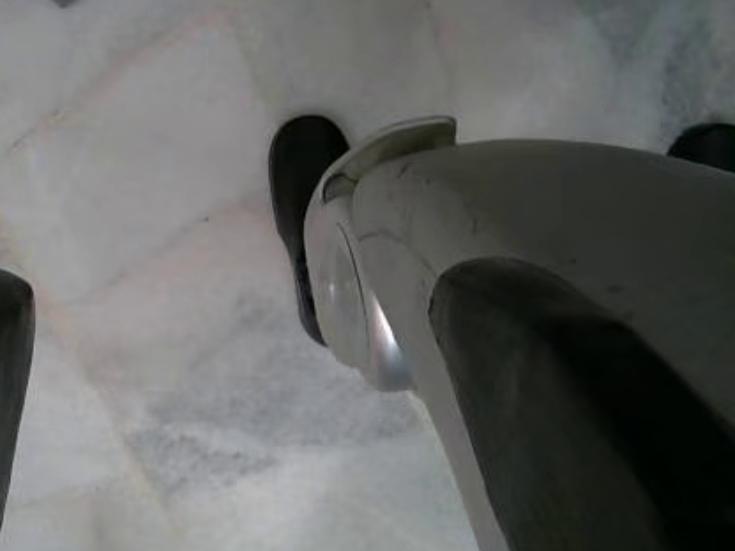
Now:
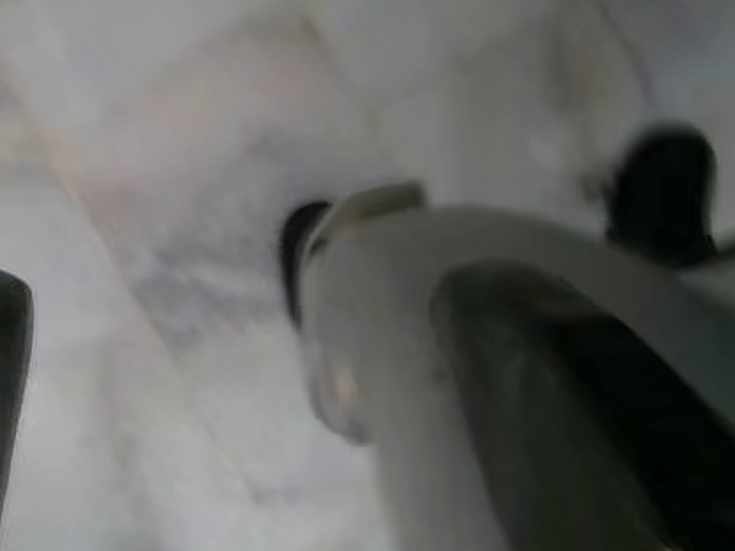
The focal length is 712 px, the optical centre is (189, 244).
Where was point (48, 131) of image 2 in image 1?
[45, 291]
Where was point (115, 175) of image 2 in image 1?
[111, 336]
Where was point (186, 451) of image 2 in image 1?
out of view
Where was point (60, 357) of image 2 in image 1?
[55, 498]
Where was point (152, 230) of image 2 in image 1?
[146, 388]
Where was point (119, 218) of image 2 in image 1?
[114, 375]
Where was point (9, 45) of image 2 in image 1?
[7, 206]
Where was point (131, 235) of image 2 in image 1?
[126, 392]
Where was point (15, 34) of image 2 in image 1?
[12, 196]
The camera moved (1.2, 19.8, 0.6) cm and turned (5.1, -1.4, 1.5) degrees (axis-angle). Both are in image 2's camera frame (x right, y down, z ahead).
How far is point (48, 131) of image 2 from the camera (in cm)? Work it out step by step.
Same point in image 1: (45, 291)
Lens distortion: small
With the camera's turn undone = (45, 291) rotated by (-5.1, 1.4, -1.5) degrees = (64, 358)
Disparity in y = 358 - 131 = 227 px
Pixels from centre = 358 - 244 = 114 px
Depth = (focal length * move down - pixels from centre * move ahead) / disparity = (712 * 19.8 - 114 * 0.6) / 227 = (14097.6 - 68.4) / 227 = 14029.2 / 227 = 61.8 cm
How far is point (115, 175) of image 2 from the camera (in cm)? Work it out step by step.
Same point in image 1: (111, 336)
Lens distortion: small
With the camera's turn undone = (111, 336) rotated by (-5.1, 1.4, -1.5) degrees = (131, 403)
Disparity in y = 403 - 175 = 228 px
Pixels from centre = 403 - 244 = 159 px
Depth = (focal length * move down - pixels from centre * move ahead) / disparity = (712 * 19.8 - 159 * 0.6) / 228 = (14097.6 - 95.4) / 228 = 14002.2 / 228 = 61.4 cm
